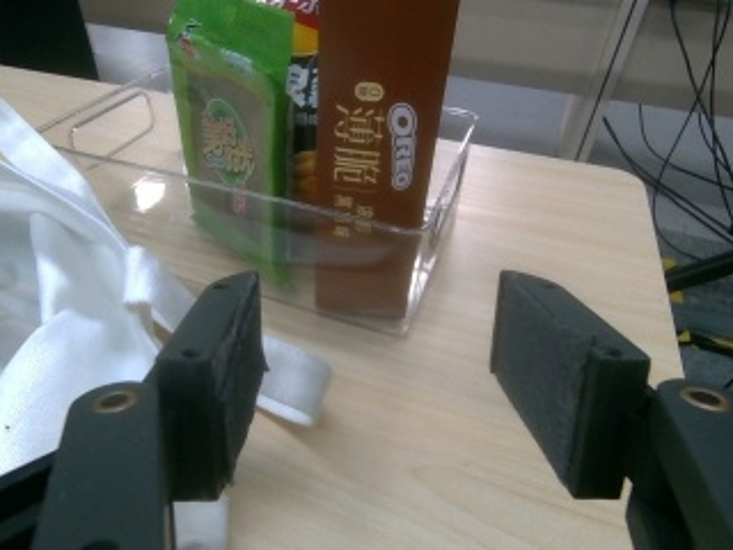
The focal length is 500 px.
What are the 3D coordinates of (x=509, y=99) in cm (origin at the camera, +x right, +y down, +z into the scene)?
(61.6, -76.0, 219.9)

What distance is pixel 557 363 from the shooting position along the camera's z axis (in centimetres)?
7.9

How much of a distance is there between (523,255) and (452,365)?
12.0cm

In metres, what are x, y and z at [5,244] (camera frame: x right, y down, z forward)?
(-0.196, -0.017, 0.257)

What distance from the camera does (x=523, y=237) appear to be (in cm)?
37.5

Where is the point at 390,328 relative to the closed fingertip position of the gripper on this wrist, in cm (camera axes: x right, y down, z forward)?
(1.2, 2.5, 18.0)

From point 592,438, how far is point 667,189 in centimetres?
190.8

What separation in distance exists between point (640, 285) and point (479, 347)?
0.426ft

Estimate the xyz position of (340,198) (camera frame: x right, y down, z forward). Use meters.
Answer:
(-0.013, -0.038, 0.244)

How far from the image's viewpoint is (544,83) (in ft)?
4.762

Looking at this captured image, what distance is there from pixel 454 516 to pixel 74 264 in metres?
0.196

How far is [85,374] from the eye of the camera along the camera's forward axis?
174 millimetres

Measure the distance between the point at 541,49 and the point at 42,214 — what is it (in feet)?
4.773

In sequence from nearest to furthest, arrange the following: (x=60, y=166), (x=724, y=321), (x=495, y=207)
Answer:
(x=60, y=166) → (x=495, y=207) → (x=724, y=321)

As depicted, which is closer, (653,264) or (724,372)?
(653,264)

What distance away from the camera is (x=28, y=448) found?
14.1cm

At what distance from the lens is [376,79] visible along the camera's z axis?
8.08 inches

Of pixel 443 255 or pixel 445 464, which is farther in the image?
pixel 443 255

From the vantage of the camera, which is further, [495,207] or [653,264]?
[495,207]

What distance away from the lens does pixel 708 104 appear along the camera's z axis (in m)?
1.340

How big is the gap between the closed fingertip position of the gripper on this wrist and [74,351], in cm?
12.5

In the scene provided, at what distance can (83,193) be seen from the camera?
0.272 m

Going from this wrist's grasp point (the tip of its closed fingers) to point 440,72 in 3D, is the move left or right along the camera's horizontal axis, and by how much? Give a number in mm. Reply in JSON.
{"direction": "right", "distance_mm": 28}

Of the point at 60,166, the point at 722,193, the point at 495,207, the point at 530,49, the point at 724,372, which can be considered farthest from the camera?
the point at 722,193

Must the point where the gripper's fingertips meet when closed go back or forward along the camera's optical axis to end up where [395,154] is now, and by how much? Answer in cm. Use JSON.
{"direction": "forward", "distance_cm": 11.3}

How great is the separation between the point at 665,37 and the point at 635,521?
154.1cm

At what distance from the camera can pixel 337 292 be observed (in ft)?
0.938
